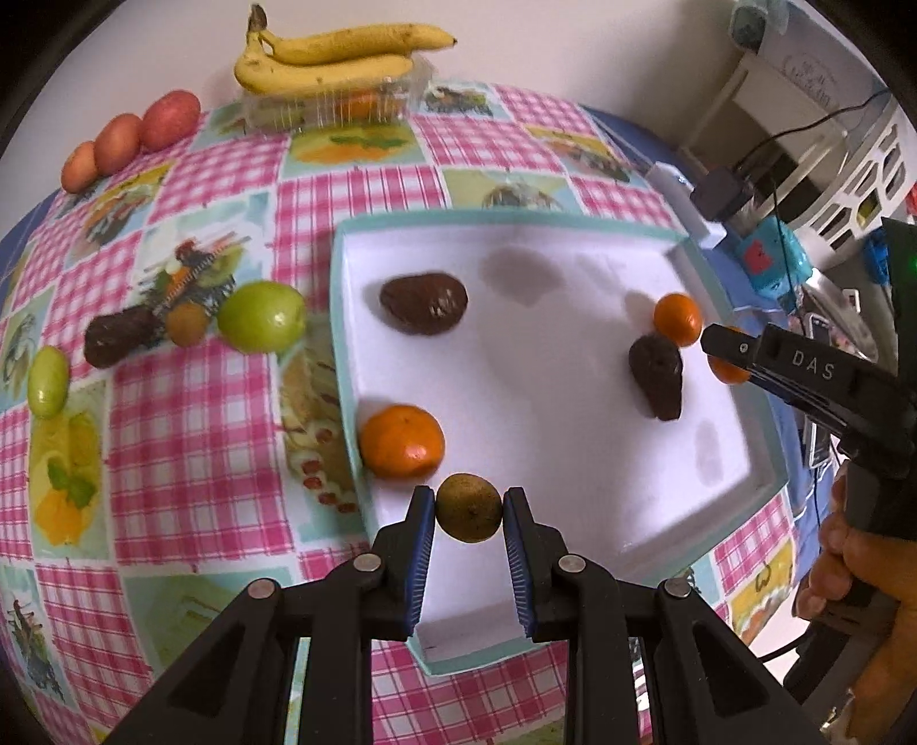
Q1. Imagine sliding the orange at pixel (x=402, y=443) to where the green fruit at pixel (x=262, y=316) is: how far left/right, up/down and forward/back does it go, by the camera's axes? Give it in cm. Count right and down and forward as positive.
A1. [-7.1, -5.7, +0.5]

Q2. Is the orange at pixel (x=402, y=443) narrower than 1.5 cm or not?
A2. No.

